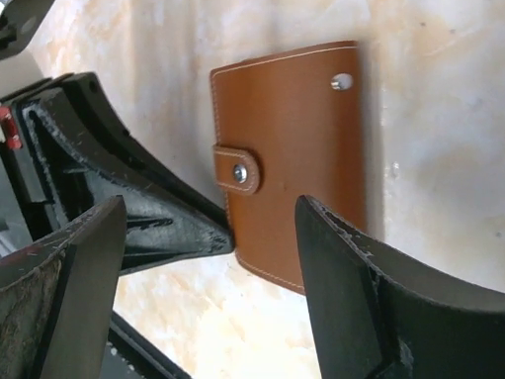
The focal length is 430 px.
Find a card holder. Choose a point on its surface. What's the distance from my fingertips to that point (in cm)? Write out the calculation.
Where the fingertips would meet: pixel (210, 203), depth ~ 14.9 cm
Card holder: pixel (297, 152), depth ~ 18.1 cm
Ahead = object depth - fingertip depth = 18.1 - 14.9 = 3.2 cm
Right of the fingertips ~ 3.6 cm
Down from the fingertips ~ -1.7 cm
Total distance = sqrt(ahead**2 + right**2 + down**2) = sqrt(3.2**2 + 3.6**2 + (-1.7)**2) = 5.1 cm
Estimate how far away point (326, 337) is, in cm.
10.8
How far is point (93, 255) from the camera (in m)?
0.106
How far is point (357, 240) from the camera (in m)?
0.101
